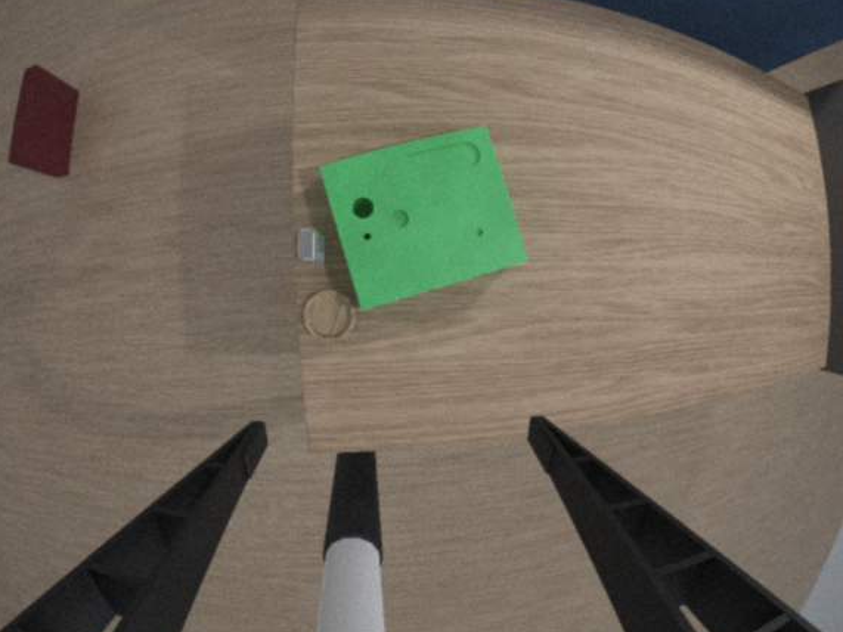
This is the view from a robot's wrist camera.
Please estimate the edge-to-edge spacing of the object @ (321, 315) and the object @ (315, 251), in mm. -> 34
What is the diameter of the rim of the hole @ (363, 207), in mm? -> 25
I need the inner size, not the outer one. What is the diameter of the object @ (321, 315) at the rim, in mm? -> 56
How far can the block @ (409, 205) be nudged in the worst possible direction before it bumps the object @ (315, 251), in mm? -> 20
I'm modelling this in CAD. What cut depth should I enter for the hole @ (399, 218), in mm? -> 6
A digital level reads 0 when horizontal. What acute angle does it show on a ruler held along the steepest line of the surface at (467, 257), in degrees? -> 0
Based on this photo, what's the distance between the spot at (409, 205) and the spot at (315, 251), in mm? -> 125
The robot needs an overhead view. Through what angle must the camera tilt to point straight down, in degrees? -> 9
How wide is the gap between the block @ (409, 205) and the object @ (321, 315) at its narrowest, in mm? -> 10
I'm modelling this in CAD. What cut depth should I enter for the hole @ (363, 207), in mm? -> 40
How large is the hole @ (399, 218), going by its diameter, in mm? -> 21
